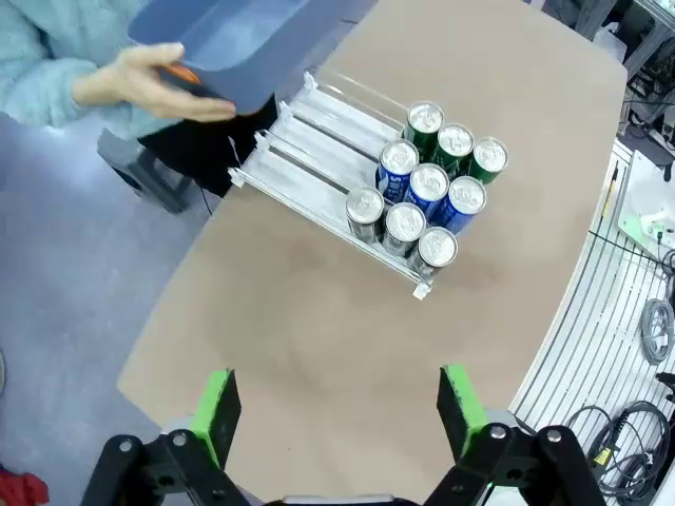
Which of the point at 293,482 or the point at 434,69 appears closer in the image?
the point at 293,482

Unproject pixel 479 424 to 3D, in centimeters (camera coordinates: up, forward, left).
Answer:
(-5.2, 10.4, -4.3)

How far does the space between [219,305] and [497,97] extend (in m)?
0.642

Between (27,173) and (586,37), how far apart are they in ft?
10.331

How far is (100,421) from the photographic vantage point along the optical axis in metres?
1.397

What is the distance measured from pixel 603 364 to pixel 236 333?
0.763m

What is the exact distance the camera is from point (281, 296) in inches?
23.82

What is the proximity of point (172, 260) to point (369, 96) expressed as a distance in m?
1.223

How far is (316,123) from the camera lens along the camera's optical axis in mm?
650

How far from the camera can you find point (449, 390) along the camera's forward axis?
12.8 cm

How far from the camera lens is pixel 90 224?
1.596 meters

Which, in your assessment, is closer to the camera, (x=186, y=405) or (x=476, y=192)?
(x=476, y=192)

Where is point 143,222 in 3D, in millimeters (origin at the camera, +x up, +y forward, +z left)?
(153, 1586, 899)

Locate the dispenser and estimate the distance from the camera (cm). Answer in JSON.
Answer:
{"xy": [316, 120], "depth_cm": 65.1}

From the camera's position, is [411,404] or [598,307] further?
[598,307]

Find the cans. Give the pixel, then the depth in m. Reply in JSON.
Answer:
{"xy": [427, 195], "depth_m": 0.475}

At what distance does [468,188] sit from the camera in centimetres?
47.4

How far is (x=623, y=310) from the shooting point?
69.4 centimetres

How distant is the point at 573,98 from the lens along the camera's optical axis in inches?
25.65
